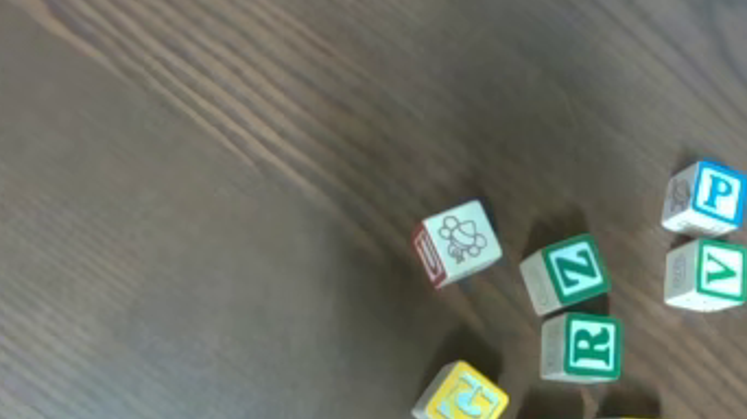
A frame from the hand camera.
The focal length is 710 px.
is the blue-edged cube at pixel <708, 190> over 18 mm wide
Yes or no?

Yes

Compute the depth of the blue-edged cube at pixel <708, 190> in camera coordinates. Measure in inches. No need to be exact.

15 in

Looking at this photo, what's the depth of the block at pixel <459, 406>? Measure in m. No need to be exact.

0.32 m

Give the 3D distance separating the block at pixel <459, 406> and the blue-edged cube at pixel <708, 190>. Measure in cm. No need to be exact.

18 cm

